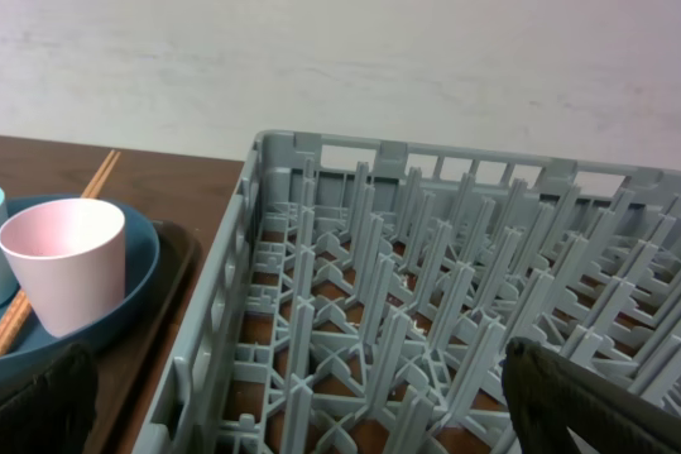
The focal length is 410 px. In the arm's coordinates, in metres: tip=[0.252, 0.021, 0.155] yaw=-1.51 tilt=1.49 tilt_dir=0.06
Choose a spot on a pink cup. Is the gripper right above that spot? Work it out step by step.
Pink cup: at (62, 239)
Where the gripper would land: below the image
Gap right in the image ~ -0.167 m
Gap up in the image ~ 0.192 m
Image right, in the arm's axes = (cos(yaw), sin(yaw)) = (cos(-1.51), sin(-1.51)) = (0.061, -0.998)
Image up, in the arm's axes = (-sin(yaw), cos(yaw)) = (0.998, 0.061)
Move = gap right * image right + gap up * image up = -0.167 * (0.061, -0.998) + 0.192 * (0.998, 0.061) = (0.181, 0.178) m
Goal = tip + move = (0.252, 0.021) + (0.181, 0.178) = (0.433, 0.199) m
Length of the move = sqrt(0.181**2 + 0.178**2) = 0.254 m
Lined up (within 0.02 m)? 0.254 >= 0.02, so no
